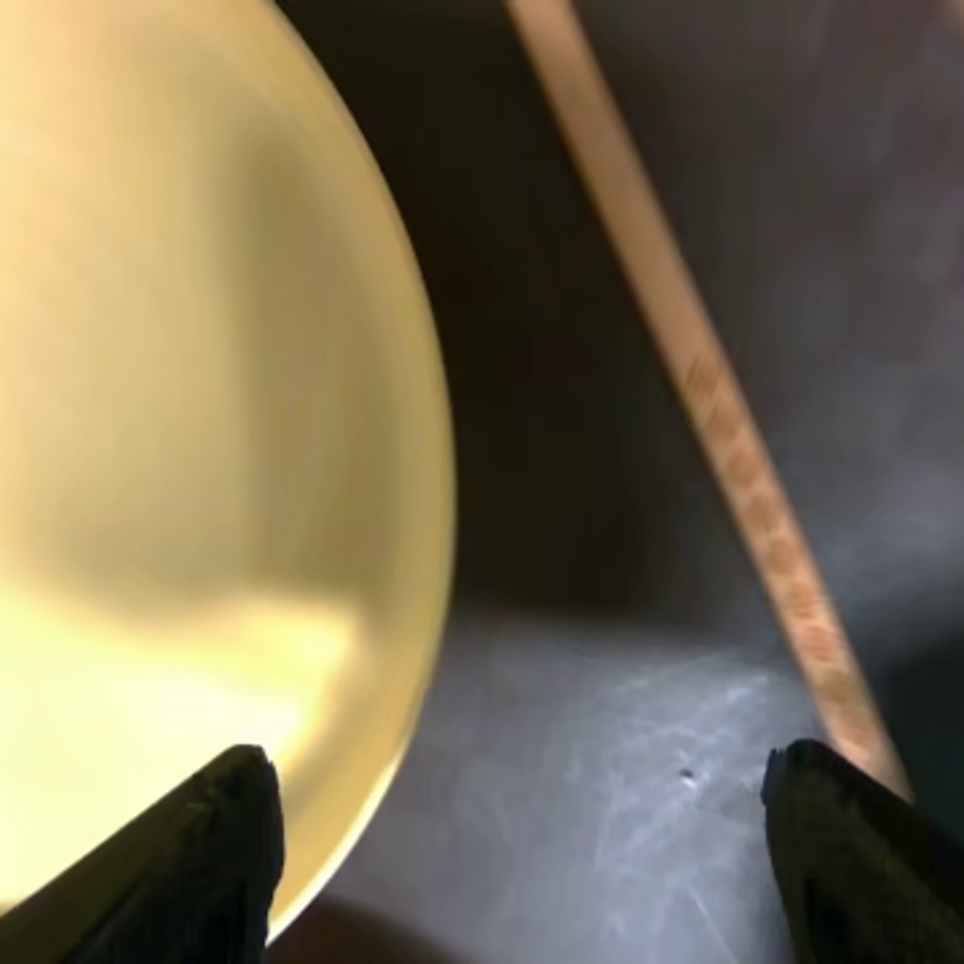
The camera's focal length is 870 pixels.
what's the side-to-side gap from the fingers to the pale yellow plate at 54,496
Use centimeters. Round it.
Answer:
7 cm to the left
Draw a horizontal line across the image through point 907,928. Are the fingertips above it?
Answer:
yes
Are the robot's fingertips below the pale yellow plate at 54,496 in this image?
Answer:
yes
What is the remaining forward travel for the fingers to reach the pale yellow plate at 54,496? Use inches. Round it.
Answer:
2 in
